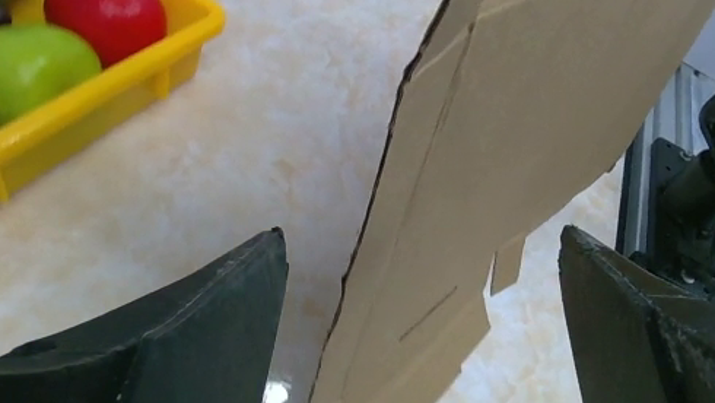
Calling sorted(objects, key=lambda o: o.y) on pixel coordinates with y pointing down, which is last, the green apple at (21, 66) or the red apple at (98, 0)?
the green apple
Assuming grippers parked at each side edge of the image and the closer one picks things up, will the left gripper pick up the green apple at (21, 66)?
yes
